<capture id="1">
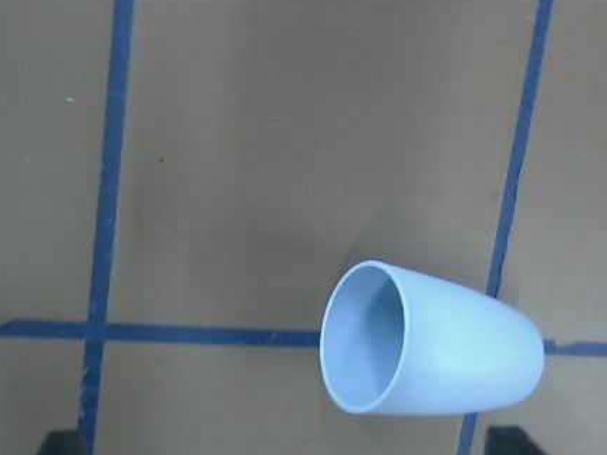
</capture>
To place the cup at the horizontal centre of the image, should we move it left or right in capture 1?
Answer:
left
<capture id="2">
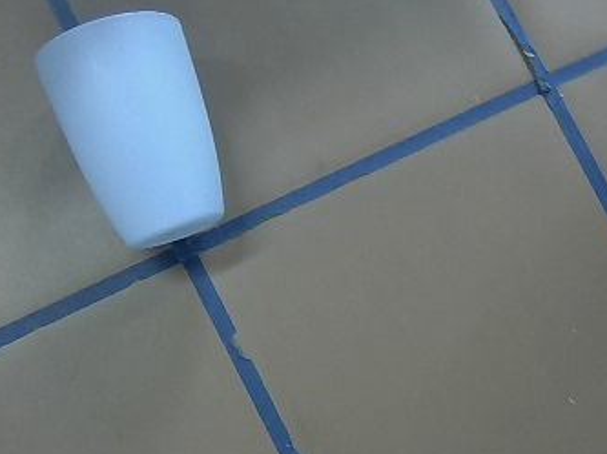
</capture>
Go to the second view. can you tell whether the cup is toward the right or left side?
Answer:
left
